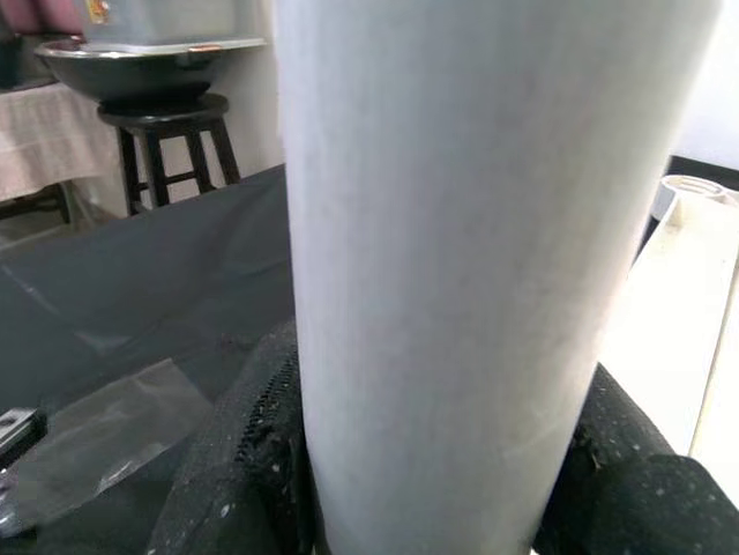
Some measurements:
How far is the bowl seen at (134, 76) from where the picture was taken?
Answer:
804 mm
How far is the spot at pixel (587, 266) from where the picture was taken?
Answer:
50 mm
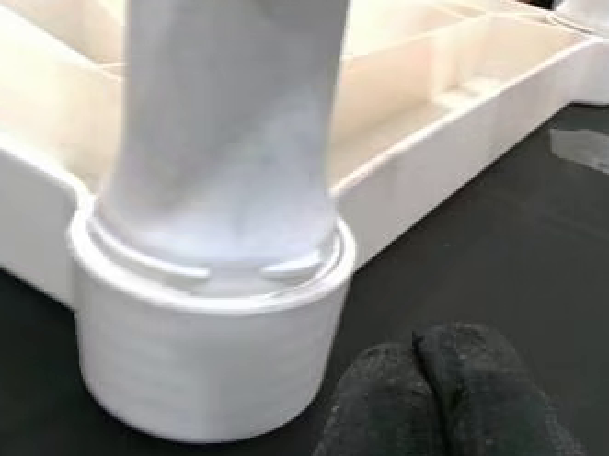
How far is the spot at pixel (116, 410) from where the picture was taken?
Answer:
157 mm
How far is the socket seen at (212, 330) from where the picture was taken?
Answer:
141 mm
